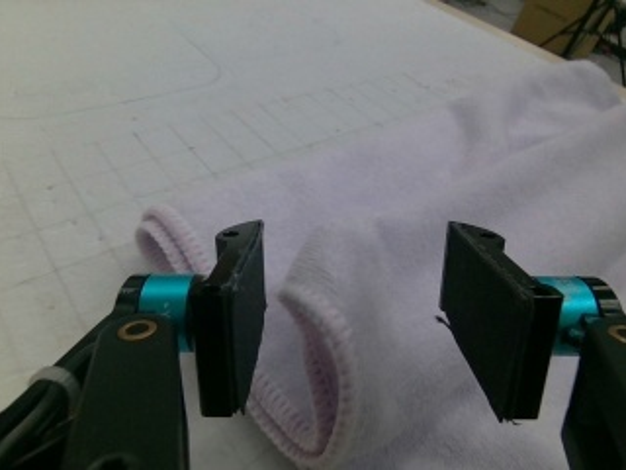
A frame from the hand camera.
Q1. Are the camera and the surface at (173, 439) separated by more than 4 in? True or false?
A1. False.

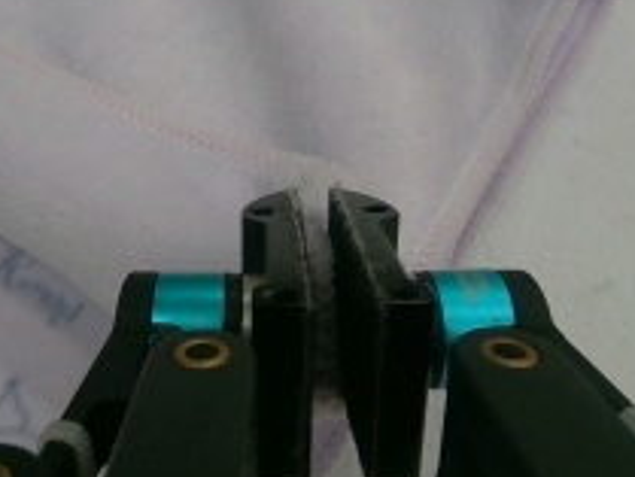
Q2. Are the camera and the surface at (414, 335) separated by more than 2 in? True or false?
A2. True.

